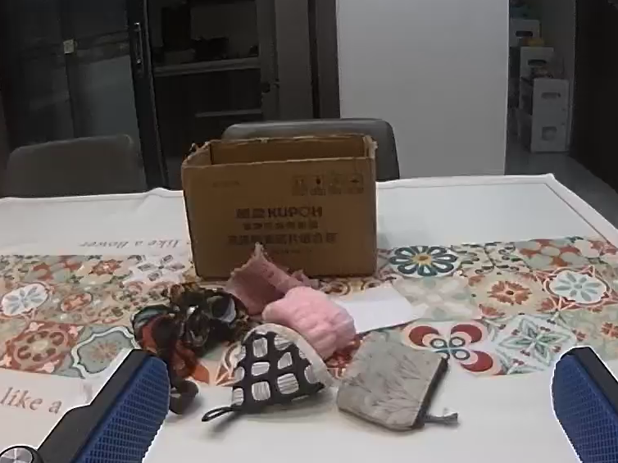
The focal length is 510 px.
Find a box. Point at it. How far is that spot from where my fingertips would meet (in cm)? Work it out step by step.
Where the fingertips would meet: pixel (364, 349), depth ≈ 12.9 cm
Box: pixel (300, 197), depth ≈ 58.0 cm
Ahead = object depth − fingertip depth = 58.0 − 12.9 = 45.1 cm
Right of the fingertips ≈ -7.0 cm
Down from the fingertips ≈ -5.0 cm
Straight-line distance = √(ahead² + right² + down²) = √(45.1² + (-7.0)² + (-5.0)²) = 45.9 cm
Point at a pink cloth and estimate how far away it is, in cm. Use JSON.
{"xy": [309, 312], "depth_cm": 46.8}
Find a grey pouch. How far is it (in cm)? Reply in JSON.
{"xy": [386, 387], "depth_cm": 41.1}
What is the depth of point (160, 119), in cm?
187.2
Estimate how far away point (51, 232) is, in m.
0.789
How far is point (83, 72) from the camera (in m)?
1.761
